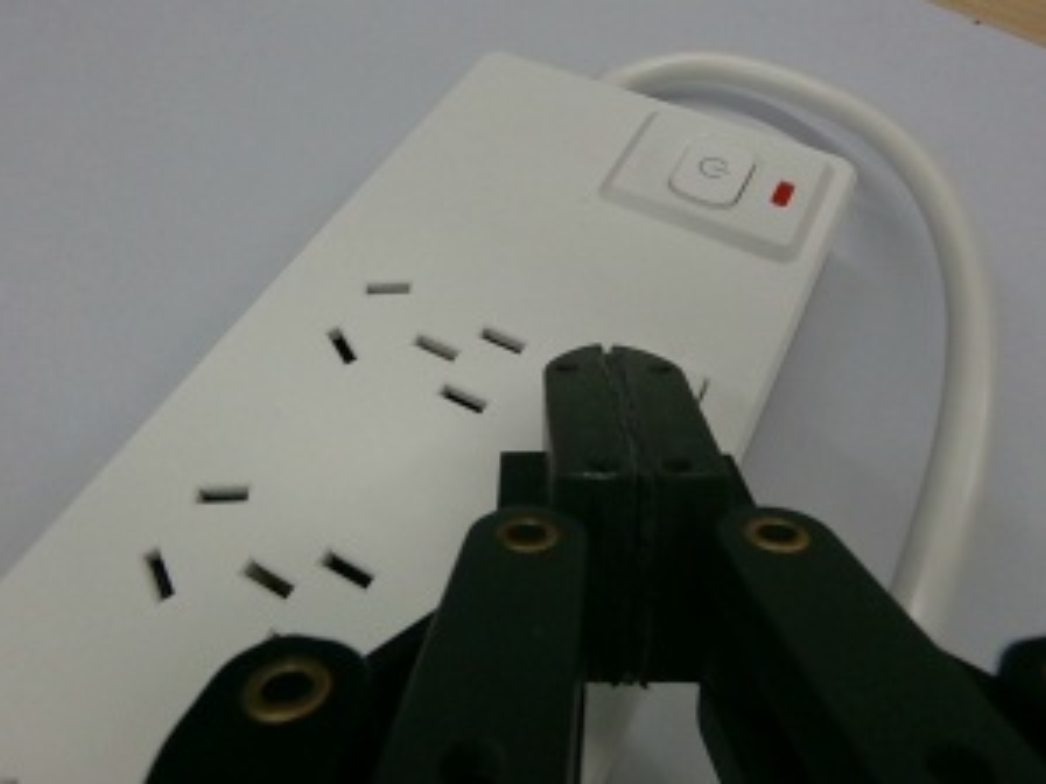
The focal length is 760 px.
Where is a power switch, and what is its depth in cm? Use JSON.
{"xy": [715, 166], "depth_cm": 14.4}
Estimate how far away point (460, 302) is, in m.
0.131
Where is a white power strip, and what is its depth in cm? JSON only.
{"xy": [582, 215], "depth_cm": 14.1}
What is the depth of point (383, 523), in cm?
10.9
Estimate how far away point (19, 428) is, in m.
0.147
